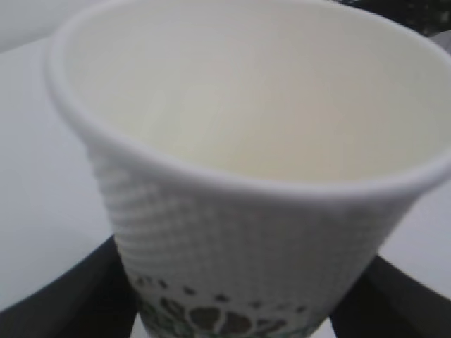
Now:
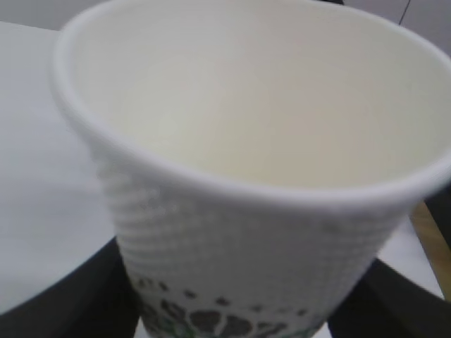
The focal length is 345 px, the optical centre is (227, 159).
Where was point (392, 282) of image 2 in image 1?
on the gripper
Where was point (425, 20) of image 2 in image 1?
out of view
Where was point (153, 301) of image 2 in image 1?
on the gripper
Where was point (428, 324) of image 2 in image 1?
on the gripper
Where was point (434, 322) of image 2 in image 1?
on the gripper
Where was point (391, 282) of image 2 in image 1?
on the gripper
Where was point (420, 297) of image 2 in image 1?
on the gripper
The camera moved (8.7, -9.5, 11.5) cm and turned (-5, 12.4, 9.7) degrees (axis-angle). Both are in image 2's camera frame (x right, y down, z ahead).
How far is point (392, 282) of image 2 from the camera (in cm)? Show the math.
In image 1: it moves with the camera, so can't triangulate
Depth ≈ 7.6 cm
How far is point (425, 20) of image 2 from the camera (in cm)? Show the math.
In image 1: out of view, so can't triangulate
Depth ≈ 48.3 cm
